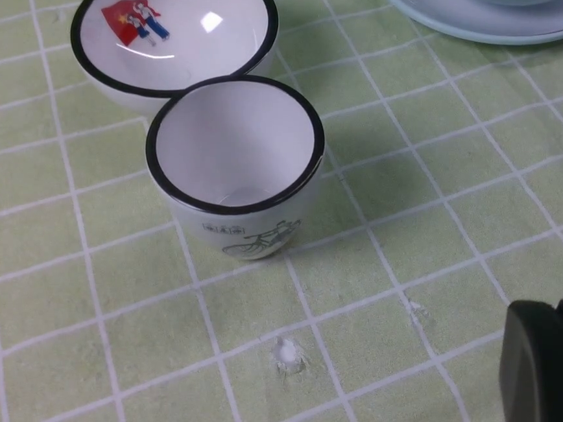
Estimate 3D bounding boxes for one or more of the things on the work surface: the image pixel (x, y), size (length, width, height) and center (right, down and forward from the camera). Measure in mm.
white bowl: [237, 161]; [73, 72, 76]; [-18, -10, 285] mm

